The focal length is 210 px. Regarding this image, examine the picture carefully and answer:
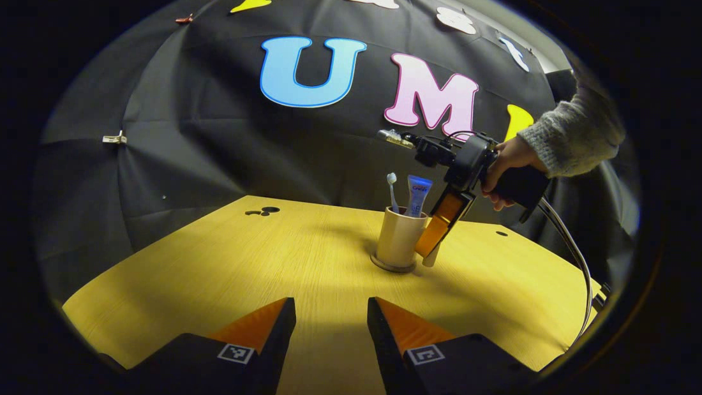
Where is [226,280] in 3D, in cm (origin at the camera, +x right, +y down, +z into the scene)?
(-17.5, 13.2, 22.9)

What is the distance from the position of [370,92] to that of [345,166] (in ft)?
0.93

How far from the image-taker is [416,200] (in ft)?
1.13

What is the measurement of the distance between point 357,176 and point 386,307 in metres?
0.57

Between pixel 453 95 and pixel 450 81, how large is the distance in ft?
0.20

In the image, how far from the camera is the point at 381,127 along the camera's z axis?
0.59 metres

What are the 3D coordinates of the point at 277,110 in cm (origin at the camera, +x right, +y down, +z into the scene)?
(-20.9, -29.8, 53.2)

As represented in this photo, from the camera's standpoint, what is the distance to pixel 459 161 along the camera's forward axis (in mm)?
258

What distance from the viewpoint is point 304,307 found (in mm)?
214

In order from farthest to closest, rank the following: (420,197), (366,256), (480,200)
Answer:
(480,200) → (366,256) → (420,197)

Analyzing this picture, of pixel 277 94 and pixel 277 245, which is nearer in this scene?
pixel 277 245

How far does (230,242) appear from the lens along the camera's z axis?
0.34 meters

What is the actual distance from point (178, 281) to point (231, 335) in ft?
0.70

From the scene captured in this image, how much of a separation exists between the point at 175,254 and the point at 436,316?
0.43 m

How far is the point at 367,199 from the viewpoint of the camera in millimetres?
712

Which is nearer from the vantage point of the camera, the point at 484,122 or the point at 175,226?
the point at 175,226

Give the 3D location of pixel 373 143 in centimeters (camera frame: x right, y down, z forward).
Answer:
(7.2, -19.2, 61.7)

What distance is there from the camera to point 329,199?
2.322 ft

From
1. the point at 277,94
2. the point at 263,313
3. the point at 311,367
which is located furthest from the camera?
the point at 277,94

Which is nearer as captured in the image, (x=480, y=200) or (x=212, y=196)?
(x=212, y=196)

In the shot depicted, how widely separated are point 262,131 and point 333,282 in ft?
1.74

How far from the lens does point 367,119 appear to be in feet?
1.90

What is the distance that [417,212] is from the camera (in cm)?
35.2
